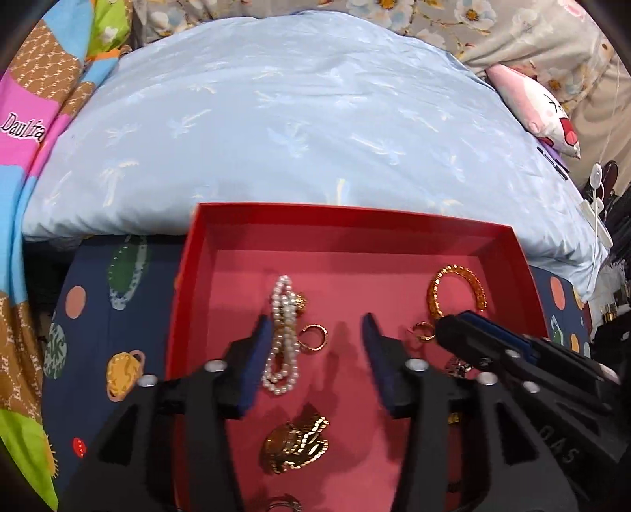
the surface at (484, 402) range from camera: 51 millimetres
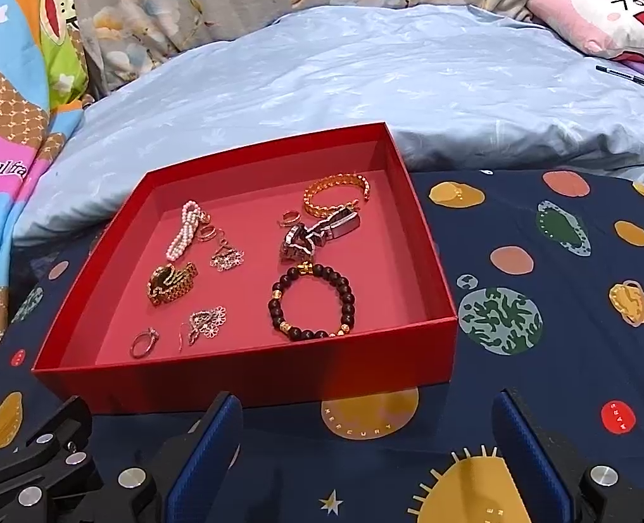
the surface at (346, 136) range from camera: 344 millimetres
